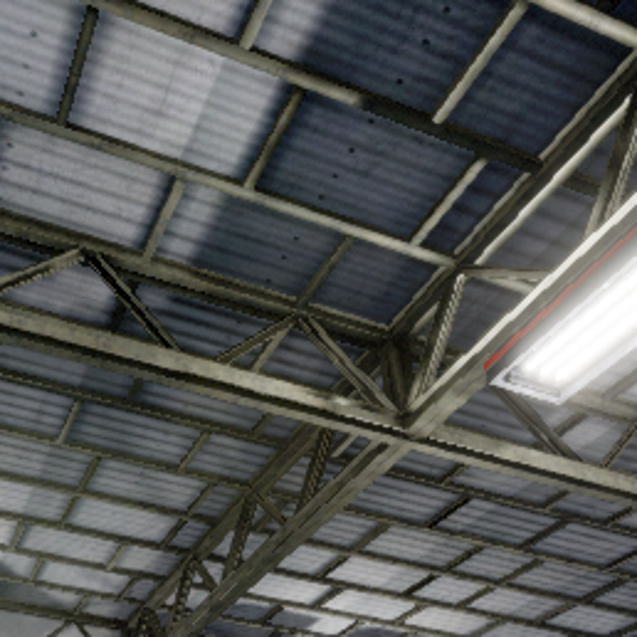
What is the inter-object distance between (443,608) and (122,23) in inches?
384

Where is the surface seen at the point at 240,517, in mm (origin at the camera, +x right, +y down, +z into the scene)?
(-932, 2369, 9137)

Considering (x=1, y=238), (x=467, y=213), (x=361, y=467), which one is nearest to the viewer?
(x=1, y=238)

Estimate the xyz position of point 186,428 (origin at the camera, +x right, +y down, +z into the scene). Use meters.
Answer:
(-1.43, 1.19, 8.32)

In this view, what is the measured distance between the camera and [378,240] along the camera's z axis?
6629 mm

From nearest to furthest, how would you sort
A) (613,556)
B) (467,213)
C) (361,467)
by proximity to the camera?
(467,213)
(361,467)
(613,556)

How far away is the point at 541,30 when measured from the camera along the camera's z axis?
18.6 feet

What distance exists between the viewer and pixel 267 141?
5.86 metres

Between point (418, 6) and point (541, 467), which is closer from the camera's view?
point (418, 6)

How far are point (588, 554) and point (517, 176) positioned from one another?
6.56 meters

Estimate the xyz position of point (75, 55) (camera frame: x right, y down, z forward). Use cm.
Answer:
(-159, -166, 522)

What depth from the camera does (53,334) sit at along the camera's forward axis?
5525mm

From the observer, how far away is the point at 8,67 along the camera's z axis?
5.29 metres

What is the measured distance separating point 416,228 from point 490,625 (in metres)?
8.42

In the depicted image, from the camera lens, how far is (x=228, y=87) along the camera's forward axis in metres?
5.61

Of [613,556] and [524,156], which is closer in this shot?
[524,156]

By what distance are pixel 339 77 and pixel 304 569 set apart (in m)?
7.34

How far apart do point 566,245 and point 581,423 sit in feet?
8.43

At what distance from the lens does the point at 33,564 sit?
1043cm

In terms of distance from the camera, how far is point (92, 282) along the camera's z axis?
6703mm

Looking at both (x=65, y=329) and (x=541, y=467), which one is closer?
(x=65, y=329)

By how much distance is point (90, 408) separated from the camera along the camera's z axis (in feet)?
26.1

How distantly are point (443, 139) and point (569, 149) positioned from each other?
83 centimetres
